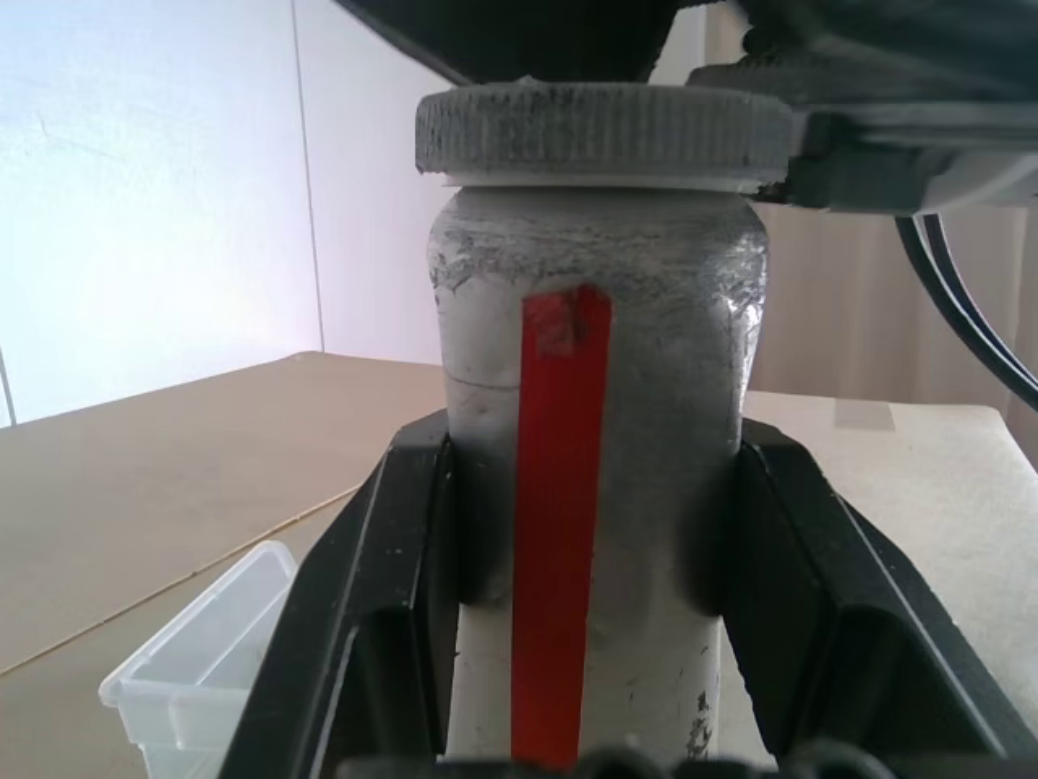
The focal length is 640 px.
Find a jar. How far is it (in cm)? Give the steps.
Location: (592, 489)
Edge pixels: (450, 428), (740, 419)
Span in pixels = √((740 - 450)² + (428 - 419)²) = 290 px
Physical span ≈ 3.5 cm
Distance from the camera = focal length · physical span / span in pixels = 640 · 3.5 / 290 = 7.7 cm
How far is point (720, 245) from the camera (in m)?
0.068
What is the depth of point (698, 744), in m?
0.090
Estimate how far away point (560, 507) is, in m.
0.073
